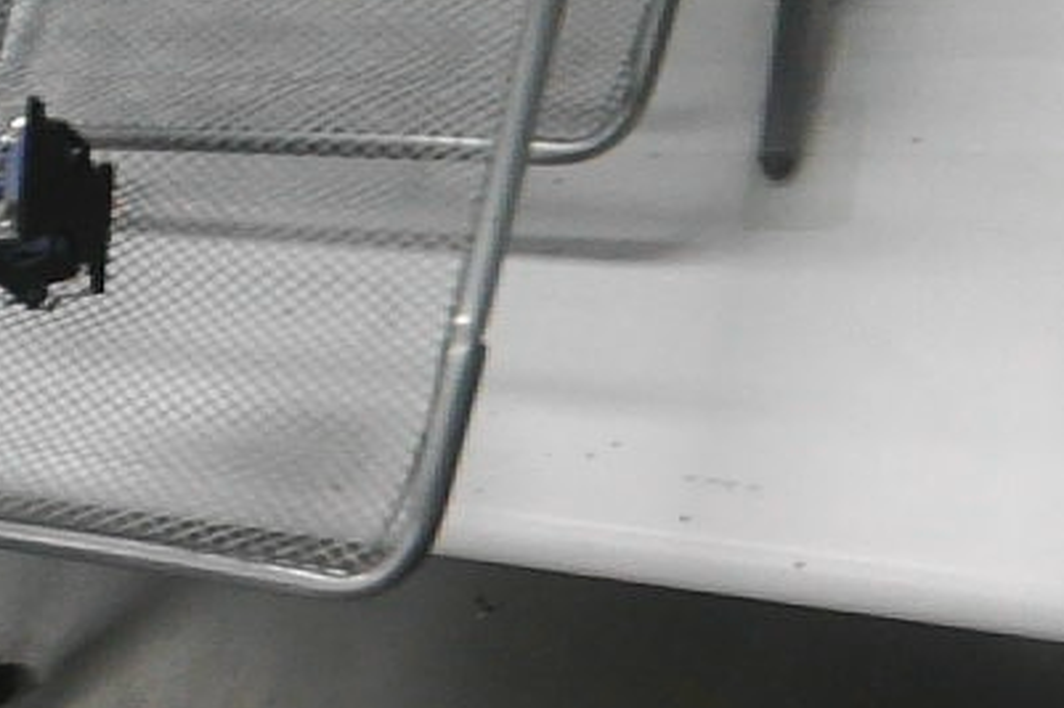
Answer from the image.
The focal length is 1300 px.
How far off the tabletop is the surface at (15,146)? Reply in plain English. Its height is 12.5 cm.
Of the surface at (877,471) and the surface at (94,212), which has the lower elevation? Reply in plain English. It's the surface at (877,471).
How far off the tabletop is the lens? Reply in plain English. The camera is at 30.8 cm.
